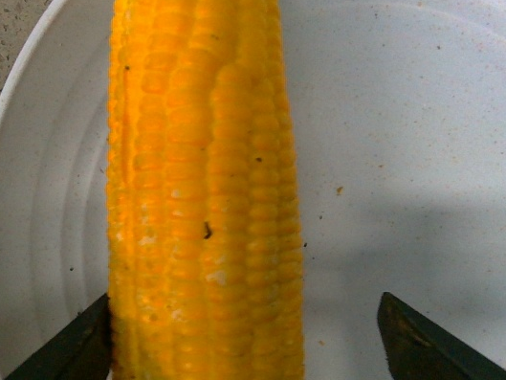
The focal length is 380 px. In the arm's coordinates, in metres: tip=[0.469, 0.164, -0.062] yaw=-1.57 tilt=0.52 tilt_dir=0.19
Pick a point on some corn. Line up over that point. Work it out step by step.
Corn: pixel (203, 221)
Spot straight below the gripper: (237, 301)
Gap right in the picture ≈ -0.006 m
Gap up in the picture ≈ 0.021 m
Picture right, in the arm's axes = (cos(yaw), sin(yaw)) = (cos(-1.57), sin(-1.57)) = (0.001, -1.000)
Picture up, in the arm's axes = (-sin(yaw), cos(yaw)) = (1.000, 0.001)
Move = gap right × picture right + gap up × picture up = -0.006 × (0.001, -1.000) + 0.021 × (1.000, 0.001) = (0.021, 0.006) m
New position = tip + move = (0.469, 0.164) + (0.021, 0.006) = (0.490, 0.170) m
Distance to move = √(0.021² + 0.006²) = 0.022 m
Lined up to begin with (within 0.02 m)? 0.022 ≥ 0.02, so no
